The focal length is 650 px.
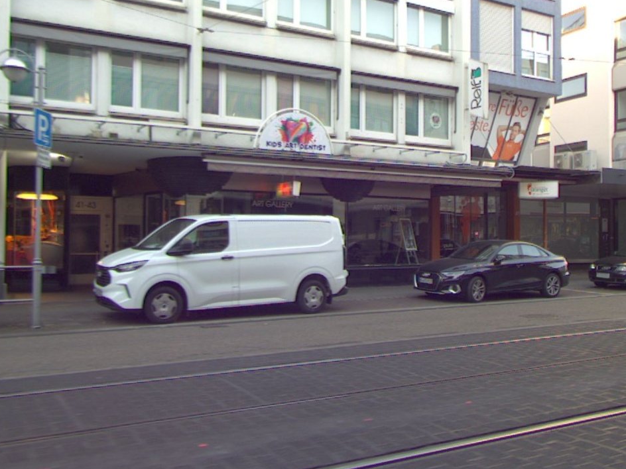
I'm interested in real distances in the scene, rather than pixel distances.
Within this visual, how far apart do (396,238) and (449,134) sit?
3.80 meters

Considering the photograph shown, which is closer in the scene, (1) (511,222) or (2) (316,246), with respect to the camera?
(2) (316,246)

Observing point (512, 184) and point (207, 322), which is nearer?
point (207, 322)

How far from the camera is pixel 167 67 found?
16.7 m

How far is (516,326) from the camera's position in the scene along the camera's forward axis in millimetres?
9993

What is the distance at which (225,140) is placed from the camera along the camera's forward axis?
1732 centimetres

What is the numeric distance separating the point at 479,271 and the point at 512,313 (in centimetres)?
347

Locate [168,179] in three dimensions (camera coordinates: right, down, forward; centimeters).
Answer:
(-355, -130, 1608)

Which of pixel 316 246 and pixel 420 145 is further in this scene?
pixel 420 145

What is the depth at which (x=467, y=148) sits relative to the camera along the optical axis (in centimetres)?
2322

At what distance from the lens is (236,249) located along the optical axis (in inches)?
494

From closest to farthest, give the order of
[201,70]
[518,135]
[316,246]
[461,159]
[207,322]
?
1. [207,322]
2. [316,246]
3. [201,70]
4. [461,159]
5. [518,135]

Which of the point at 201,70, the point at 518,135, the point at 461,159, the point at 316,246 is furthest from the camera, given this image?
the point at 518,135

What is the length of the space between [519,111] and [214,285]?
15.7m

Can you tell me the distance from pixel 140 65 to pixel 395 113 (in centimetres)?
787

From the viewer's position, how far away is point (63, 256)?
56.8 ft

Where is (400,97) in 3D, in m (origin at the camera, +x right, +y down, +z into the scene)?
(2.74, -4.14, 20.31)

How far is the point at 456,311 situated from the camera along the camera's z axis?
1309cm

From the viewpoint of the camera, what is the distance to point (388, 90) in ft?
66.0

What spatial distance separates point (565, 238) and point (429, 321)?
18.3 m

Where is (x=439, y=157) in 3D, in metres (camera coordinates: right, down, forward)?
(4.12, -2.40, 21.00)

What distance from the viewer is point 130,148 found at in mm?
15076

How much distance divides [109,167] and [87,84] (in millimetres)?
3969
